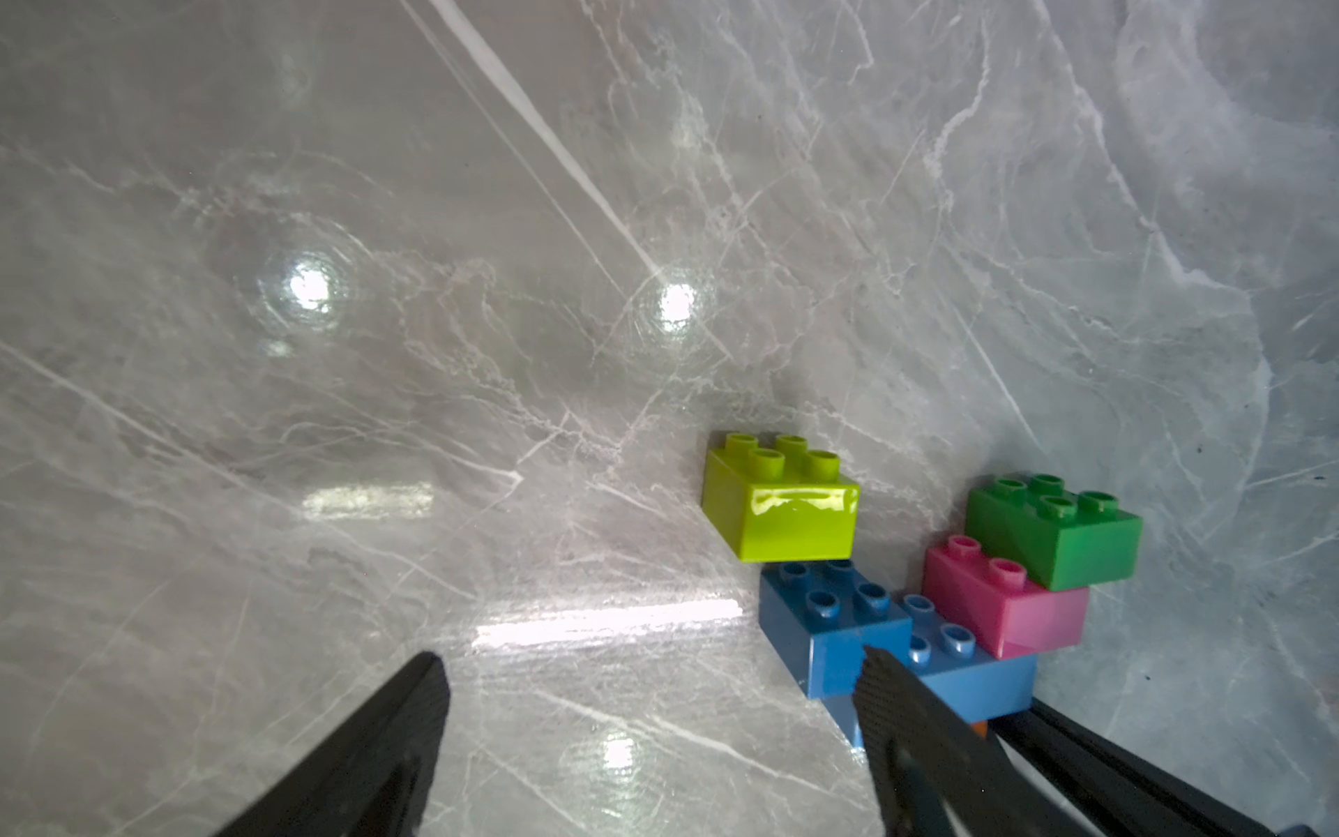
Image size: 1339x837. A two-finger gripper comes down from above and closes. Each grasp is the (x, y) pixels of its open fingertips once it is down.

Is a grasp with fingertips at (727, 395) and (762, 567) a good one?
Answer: Yes

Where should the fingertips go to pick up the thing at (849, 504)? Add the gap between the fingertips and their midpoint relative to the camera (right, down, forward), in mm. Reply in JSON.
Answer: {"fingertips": [[732, 393], [763, 565]], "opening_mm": 53, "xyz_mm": [28, 20, 141]}

